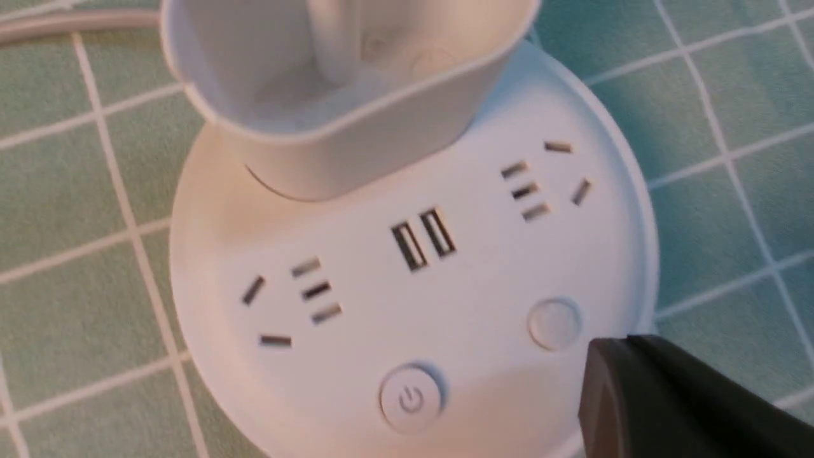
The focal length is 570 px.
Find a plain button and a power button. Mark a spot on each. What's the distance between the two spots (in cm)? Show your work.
Plain button: pixel (556, 325), depth ~ 15.3 cm
Power button: pixel (411, 398), depth ~ 14.6 cm
Gap in the image plane ~ 4.2 cm
Depth gap = 15.3 - 14.6 = 0.7 cm
Straight-line distance = sqrt(gap in the image plane**2 + depth gap**2) = sqrt(4.2**2 + 0.7**2) = 4.3 cm
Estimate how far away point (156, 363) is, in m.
0.172
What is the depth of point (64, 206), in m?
0.175
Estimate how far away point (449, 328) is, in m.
0.150
